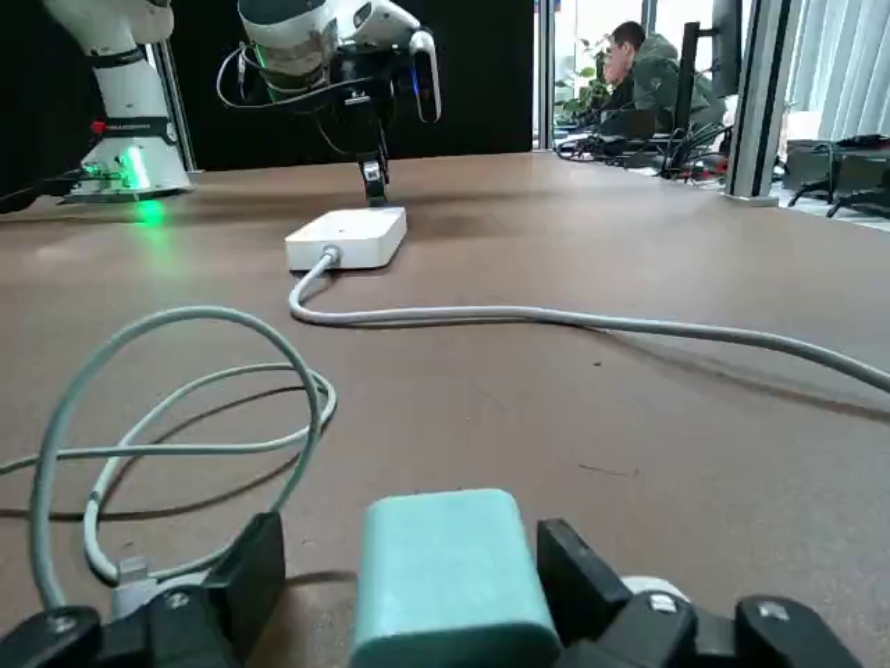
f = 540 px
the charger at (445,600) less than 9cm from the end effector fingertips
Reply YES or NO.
YES

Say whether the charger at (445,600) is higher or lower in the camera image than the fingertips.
lower

